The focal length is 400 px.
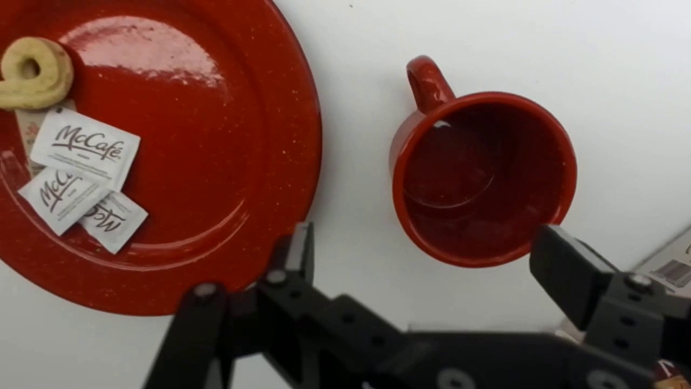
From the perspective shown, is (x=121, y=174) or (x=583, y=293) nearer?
(x=583, y=293)

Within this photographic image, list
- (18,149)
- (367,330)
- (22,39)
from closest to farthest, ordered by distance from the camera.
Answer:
(367,330)
(22,39)
(18,149)

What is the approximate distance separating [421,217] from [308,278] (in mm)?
156

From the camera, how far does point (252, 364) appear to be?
323mm

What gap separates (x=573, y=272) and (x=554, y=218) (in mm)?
81

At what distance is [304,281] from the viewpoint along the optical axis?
0.114m

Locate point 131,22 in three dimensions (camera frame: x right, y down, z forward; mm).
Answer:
(-138, -112, 258)

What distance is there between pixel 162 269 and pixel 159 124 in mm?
106

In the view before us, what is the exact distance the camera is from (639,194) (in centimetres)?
28.3

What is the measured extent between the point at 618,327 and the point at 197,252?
26.5cm

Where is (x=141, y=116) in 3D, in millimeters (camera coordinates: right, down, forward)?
(-140, -54, 273)

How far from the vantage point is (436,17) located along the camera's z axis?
0.257m

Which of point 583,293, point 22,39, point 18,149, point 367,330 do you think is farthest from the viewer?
point 18,149

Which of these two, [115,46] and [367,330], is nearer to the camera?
[367,330]

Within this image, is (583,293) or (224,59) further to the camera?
(224,59)

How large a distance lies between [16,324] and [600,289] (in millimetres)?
397

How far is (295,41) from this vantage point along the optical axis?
0.246 metres

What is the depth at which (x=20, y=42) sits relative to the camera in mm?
247

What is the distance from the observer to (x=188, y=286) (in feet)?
0.958

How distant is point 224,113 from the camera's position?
0.894ft

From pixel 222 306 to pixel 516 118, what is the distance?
19.4cm

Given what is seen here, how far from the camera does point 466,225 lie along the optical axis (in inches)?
10.26

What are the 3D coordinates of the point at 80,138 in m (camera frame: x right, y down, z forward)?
(-0.182, -0.039, 0.272)
